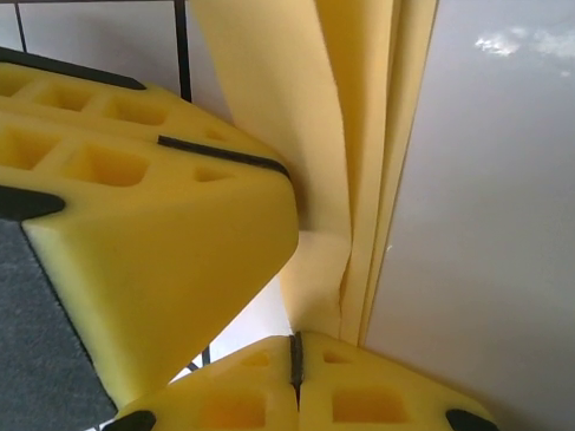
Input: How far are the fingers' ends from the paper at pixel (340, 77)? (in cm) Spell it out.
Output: Six centimetres
